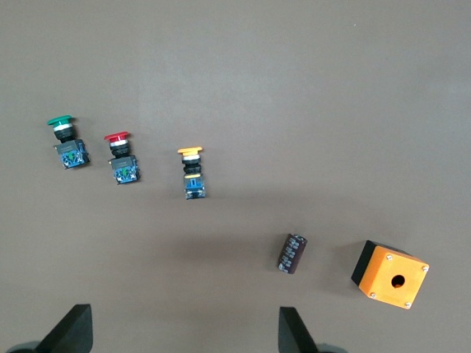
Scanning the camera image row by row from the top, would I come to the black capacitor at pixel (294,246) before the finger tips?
yes
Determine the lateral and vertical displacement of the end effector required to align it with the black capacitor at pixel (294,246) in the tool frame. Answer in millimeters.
152 millimetres to the right, 59 millimetres down
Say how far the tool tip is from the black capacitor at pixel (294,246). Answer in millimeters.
384 millimetres
